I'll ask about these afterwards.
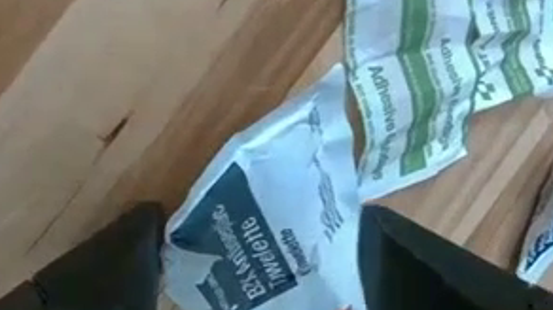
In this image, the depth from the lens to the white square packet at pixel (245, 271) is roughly 11 cm.
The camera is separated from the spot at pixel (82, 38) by 8 cm.
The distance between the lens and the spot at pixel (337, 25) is 11 cm.
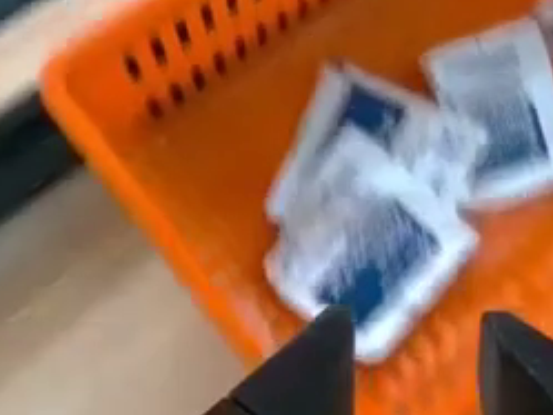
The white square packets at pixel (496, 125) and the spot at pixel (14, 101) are 13 cm apart.
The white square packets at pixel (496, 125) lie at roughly 21 cm from the camera.
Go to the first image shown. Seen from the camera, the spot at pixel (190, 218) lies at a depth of 10 cm.
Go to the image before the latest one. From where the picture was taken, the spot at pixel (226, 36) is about 9 cm away.
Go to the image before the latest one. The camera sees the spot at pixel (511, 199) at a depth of 17 cm.
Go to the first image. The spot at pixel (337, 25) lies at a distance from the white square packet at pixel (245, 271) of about 5 cm.
